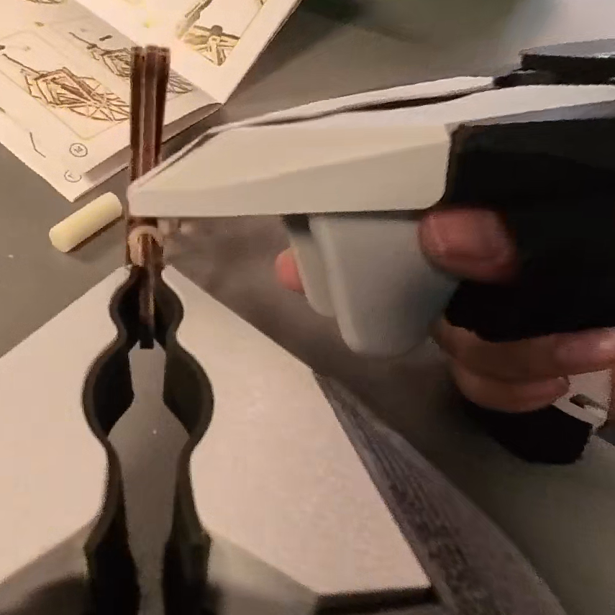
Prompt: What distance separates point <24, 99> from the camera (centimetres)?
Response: About 20.2 centimetres

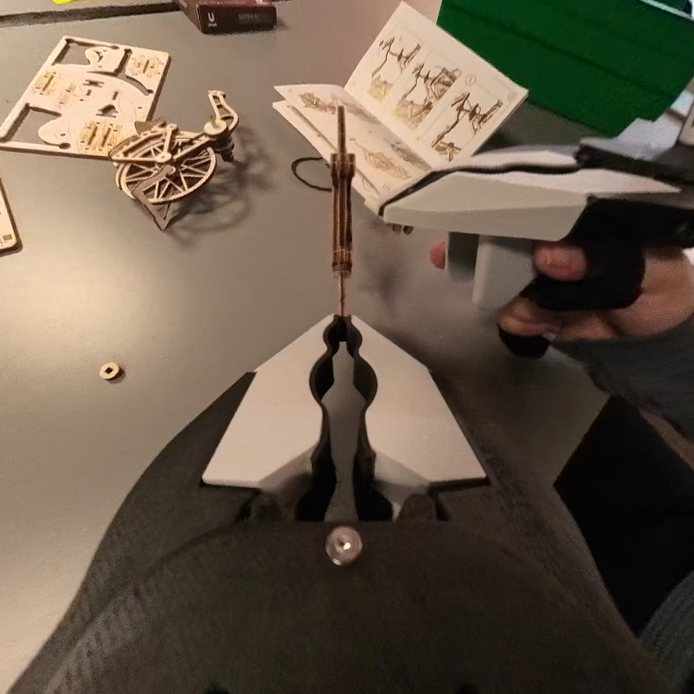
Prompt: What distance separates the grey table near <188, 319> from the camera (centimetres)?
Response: About 17.8 centimetres

